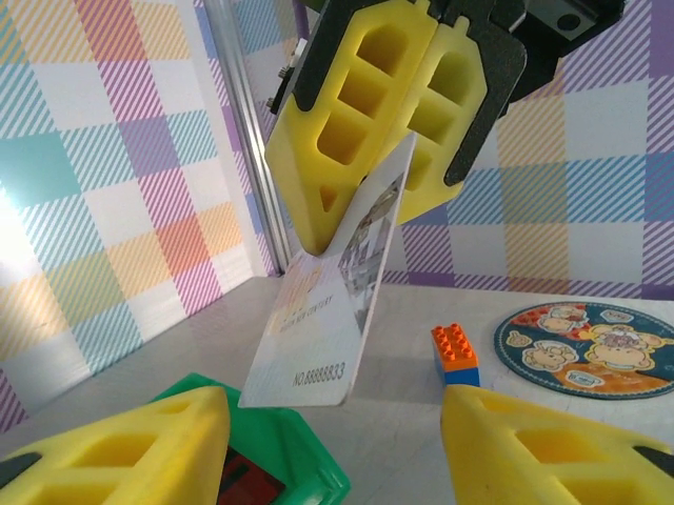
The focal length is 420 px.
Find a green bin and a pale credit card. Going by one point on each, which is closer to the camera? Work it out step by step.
Green bin: at (306, 463), depth ≈ 31.1 cm
Pale credit card: at (335, 317), depth ≈ 7.7 cm
Comparison: 7.7 < 31.1
Closer: pale credit card
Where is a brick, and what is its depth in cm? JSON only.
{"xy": [455, 352], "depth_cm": 39.2}
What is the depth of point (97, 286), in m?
0.614
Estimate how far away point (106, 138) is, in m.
0.624
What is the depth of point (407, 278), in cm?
77.0
